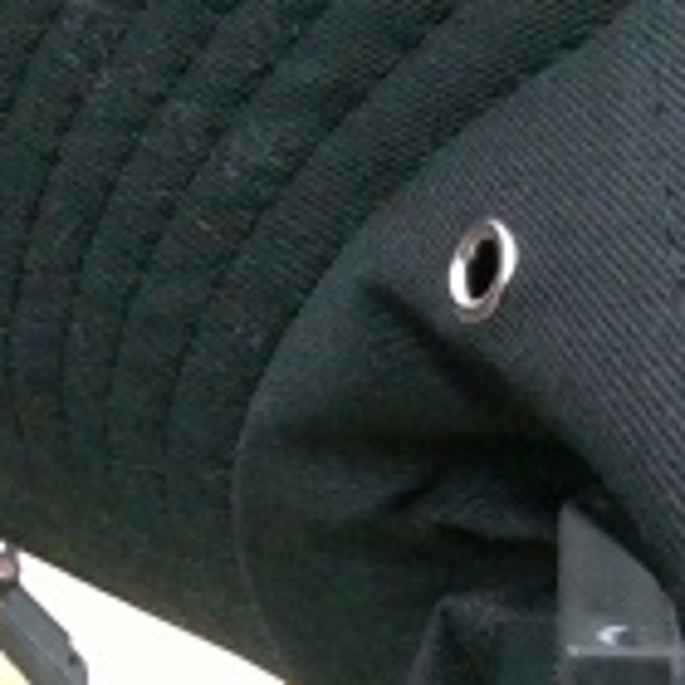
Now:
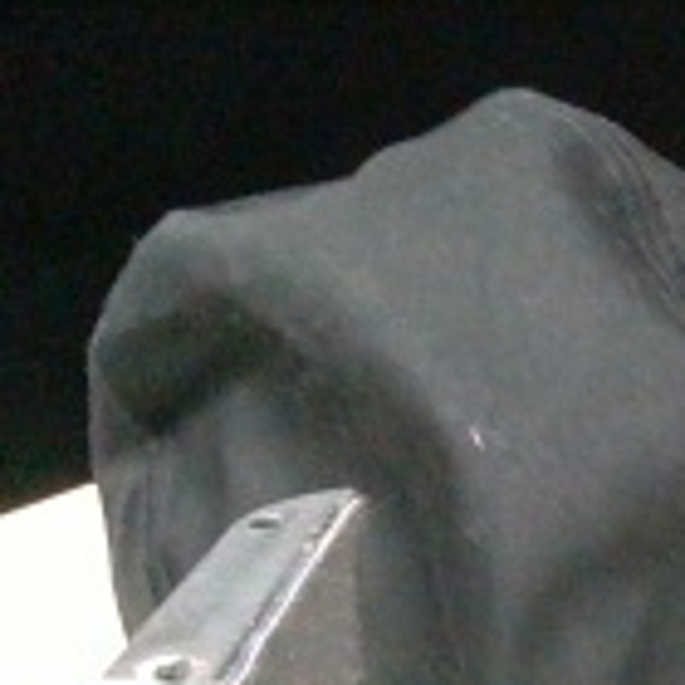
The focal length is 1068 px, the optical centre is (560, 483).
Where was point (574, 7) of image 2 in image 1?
hidden
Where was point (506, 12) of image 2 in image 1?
hidden
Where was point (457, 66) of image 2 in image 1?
hidden
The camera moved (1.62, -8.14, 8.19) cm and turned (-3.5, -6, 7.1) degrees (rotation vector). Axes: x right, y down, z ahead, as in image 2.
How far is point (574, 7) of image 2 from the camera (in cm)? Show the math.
Match in image 1: hidden, so can't triangulate
Depth by eye ≈ 115.8 cm
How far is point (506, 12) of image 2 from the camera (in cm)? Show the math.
Match in image 1: hidden, so can't triangulate
Depth by eye ≈ 112.3 cm
